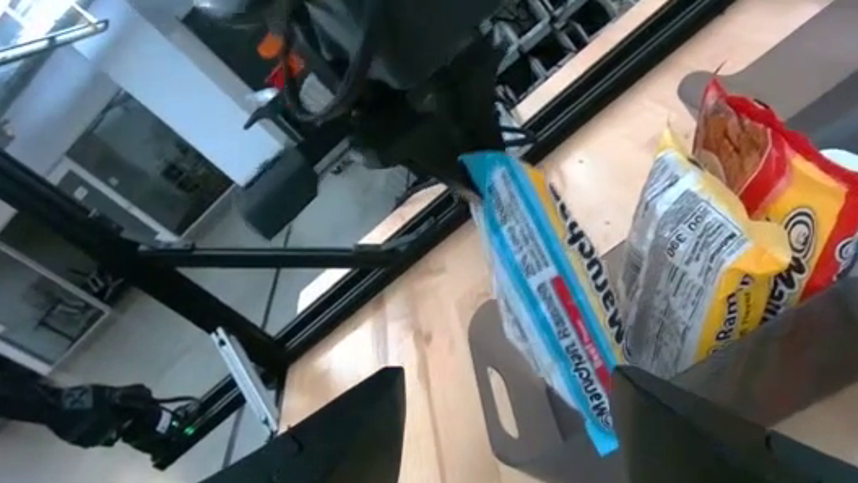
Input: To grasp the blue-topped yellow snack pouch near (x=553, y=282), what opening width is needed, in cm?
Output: Close to 5.1 cm.
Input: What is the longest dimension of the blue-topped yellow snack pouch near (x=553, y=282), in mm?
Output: About 140 mm, I think.
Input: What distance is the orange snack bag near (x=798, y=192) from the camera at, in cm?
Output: The orange snack bag near (x=798, y=192) sits about 21.7 cm away.
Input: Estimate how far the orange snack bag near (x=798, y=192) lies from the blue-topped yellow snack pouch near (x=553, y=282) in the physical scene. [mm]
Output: I'd say 108 mm.
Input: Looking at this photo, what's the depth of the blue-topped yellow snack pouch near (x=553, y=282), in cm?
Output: Approximately 22.6 cm.
